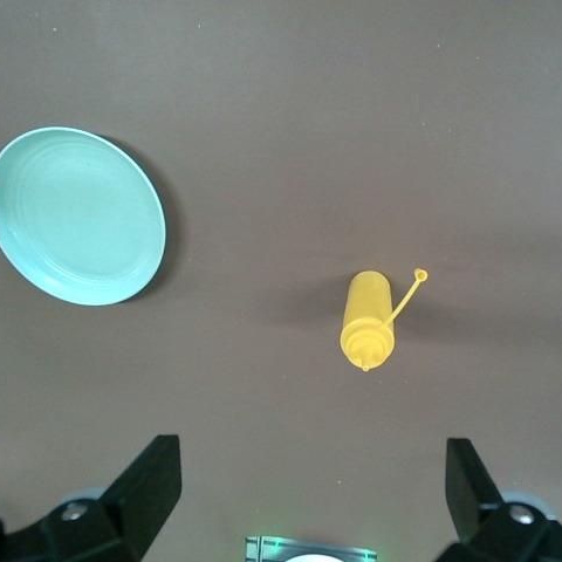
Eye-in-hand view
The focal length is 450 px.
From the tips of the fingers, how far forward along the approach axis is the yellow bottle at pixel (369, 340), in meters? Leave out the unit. 0.191
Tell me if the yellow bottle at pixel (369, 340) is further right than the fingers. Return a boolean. True
